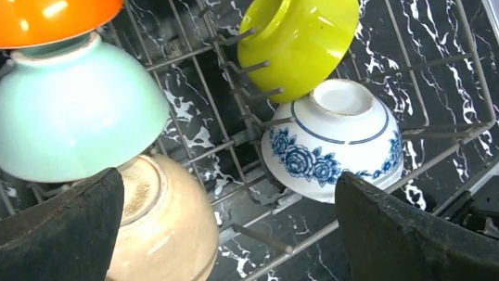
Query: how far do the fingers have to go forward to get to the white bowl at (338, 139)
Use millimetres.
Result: About 98 mm, forward only.
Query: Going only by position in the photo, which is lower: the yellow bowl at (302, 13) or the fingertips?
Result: The fingertips are lower in the photo.
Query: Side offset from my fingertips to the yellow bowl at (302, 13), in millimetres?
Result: Looks like 53 mm right.
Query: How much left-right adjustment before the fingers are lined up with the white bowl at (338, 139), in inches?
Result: Best guess: 3.1 in right.
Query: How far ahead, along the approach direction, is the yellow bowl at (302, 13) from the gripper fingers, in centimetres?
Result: The yellow bowl at (302, 13): 17.0 cm.
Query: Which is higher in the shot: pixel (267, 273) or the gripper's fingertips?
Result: The gripper's fingertips are higher in the shot.
